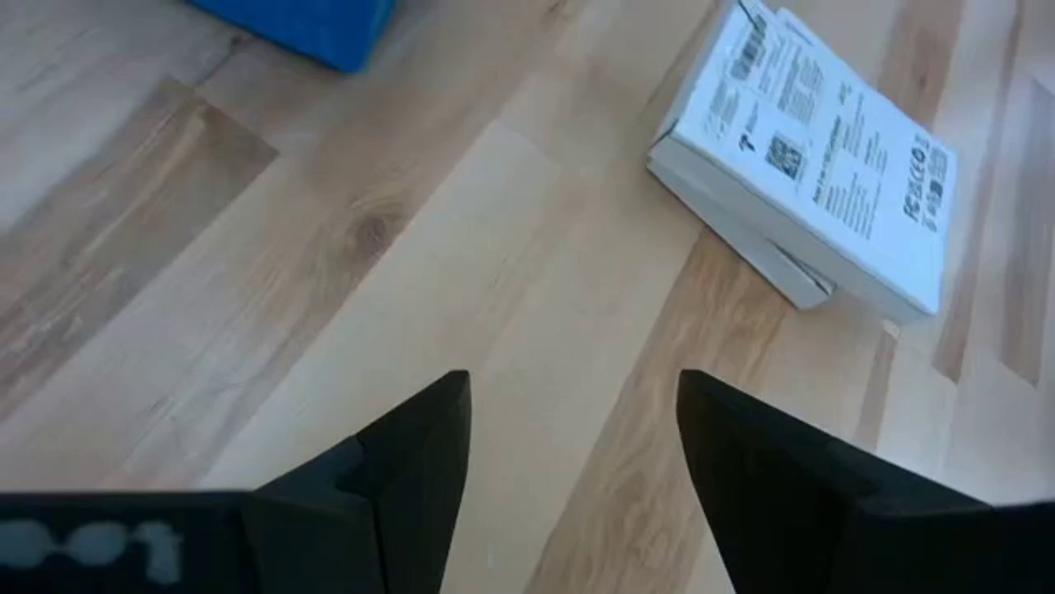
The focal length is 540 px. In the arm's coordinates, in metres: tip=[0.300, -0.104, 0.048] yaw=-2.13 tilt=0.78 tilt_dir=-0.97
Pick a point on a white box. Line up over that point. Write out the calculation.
White box: pixel (785, 142)
Spot straight below the gripper: (498, 428)
Error right in the image ≈ 0.091 m
Error up in the image ≈ 0.097 m
Image right, in the arm's axes = (cos(yaw), sin(yaw)) = (cos(-2.13), sin(-2.13)) = (-0.531, -0.848)
Image up, in the arm's axes = (-sin(yaw), cos(yaw)) = (0.848, -0.531)
Move = error right × image right + error up × image up = 0.091 × (-0.531, -0.848) + 0.097 × (0.848, -0.531) = (0.034, -0.129) m
New position = tip + move = (0.300, -0.104) + (0.034, -0.129) = (0.334, -0.233) m
Length of the move = √(0.034² + (-0.129)²) = 0.133 m
Lined up before the move (within 0.02 m)? 0.133 ≥ 0.02, so no
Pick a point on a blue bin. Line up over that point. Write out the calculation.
Blue bin: pixel (332, 30)
Spot straight below the gripper: (498, 428)
Error right in the image ≈ -0.061 m
Error up in the image ≈ 0.113 m
Image right, in the arm's axes = (cos(yaw), sin(yaw)) = (cos(-2.13), sin(-2.13)) = (-0.531, -0.848)
Image up, in the arm's axes = (-sin(yaw), cos(yaw)) = (0.848, -0.531)
Move = error right × image right + error up × image up = -0.061 × (-0.531, -0.848) + 0.113 × (0.848, -0.531) = (0.128, -0.008) m
New position = tip + move = (0.300, -0.104) + (0.128, -0.008) = (0.428, -0.112) m
Length of the move = √(0.128² + (-0.008)²) = 0.128 m
Lined up before the move (within 0.02 m)? 0.128 ≥ 0.02, so no
